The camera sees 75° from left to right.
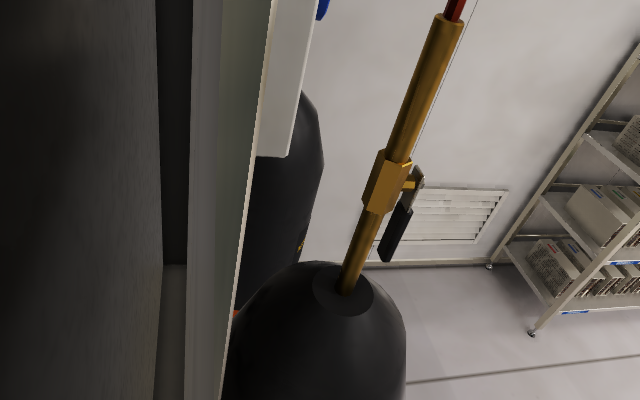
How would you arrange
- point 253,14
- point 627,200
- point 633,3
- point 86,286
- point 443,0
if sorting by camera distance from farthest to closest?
point 627,200 > point 633,3 > point 443,0 > point 86,286 > point 253,14

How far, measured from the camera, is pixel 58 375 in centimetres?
34.7

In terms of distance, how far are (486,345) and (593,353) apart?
57.5cm

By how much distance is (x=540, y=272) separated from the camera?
6.807 feet

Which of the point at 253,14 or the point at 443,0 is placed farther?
the point at 443,0

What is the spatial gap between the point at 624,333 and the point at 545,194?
90.3 cm

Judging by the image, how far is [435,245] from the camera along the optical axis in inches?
85.81

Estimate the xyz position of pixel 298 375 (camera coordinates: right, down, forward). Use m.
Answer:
(-0.019, 0.154, 0.369)

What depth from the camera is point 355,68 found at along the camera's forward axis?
1.423 metres

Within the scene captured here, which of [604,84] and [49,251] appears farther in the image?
[604,84]

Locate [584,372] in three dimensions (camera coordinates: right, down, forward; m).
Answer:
(1.226, 0.800, 1.951)

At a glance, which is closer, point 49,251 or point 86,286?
point 49,251

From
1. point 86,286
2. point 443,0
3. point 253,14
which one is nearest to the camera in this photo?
point 253,14

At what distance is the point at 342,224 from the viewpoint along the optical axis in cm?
192.3

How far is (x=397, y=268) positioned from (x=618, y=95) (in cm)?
124.2

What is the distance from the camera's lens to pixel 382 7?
1306mm

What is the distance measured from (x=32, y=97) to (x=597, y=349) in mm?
2512

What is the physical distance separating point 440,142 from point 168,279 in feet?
4.187

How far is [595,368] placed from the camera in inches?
78.06

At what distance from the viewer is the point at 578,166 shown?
200.7 cm

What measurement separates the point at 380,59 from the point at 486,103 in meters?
0.505

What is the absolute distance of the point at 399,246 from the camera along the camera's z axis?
212.1 centimetres

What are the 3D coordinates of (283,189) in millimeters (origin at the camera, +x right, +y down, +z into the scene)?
(-63, -18, 731)
